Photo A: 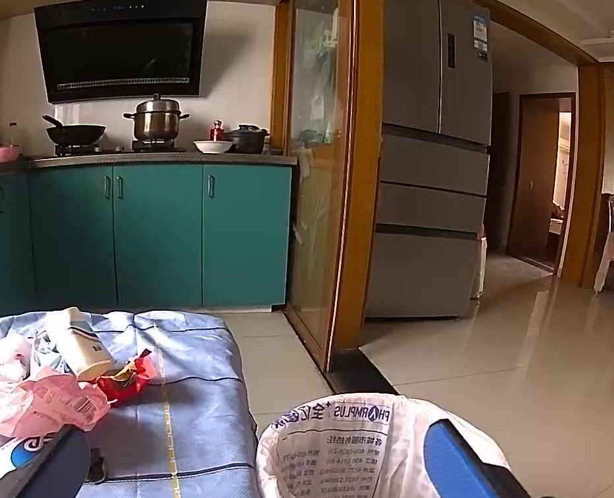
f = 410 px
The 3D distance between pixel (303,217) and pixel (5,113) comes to 1.90m.
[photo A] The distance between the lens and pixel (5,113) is 1.85m.
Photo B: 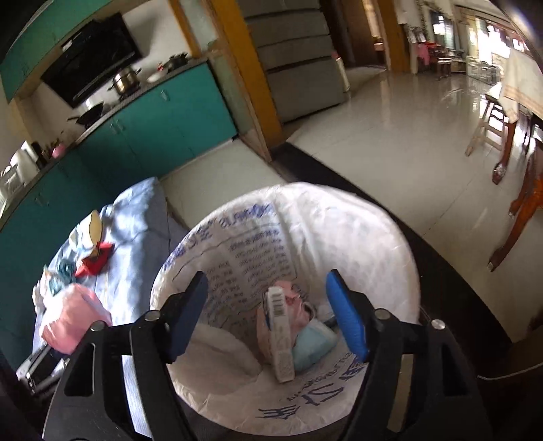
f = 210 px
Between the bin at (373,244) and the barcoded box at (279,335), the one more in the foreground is the bin.
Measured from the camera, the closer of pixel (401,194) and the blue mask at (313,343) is the blue mask at (313,343).
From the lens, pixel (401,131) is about 1.17m away.
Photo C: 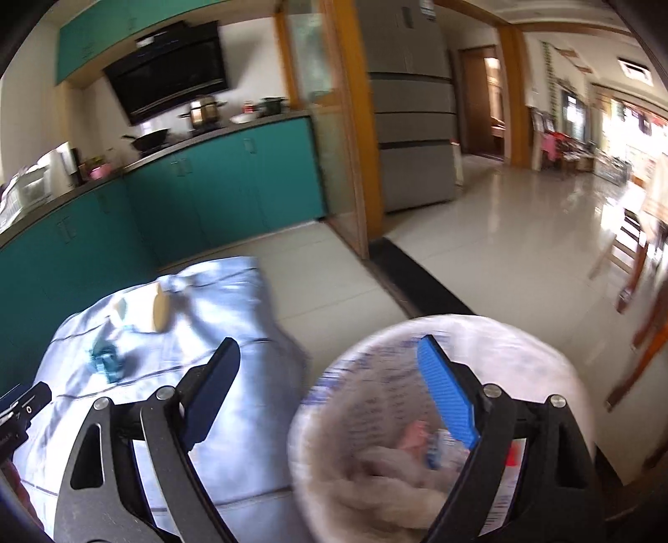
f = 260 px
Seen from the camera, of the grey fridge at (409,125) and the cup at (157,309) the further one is the grey fridge.
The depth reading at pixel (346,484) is 0.17m.
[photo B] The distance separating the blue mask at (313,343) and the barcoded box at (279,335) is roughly 0.05m.
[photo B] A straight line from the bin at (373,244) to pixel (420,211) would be 0.75m long.
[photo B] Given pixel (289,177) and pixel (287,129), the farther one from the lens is pixel (287,129).
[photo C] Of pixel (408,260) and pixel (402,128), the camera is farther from pixel (402,128).
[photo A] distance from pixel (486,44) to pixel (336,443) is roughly 2.25m
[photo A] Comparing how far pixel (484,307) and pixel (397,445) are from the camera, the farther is pixel (484,307).
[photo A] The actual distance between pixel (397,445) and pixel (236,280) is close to 1.57m.
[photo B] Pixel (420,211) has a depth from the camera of 0.73m.
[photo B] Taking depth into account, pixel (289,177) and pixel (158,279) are 0.97m apart.
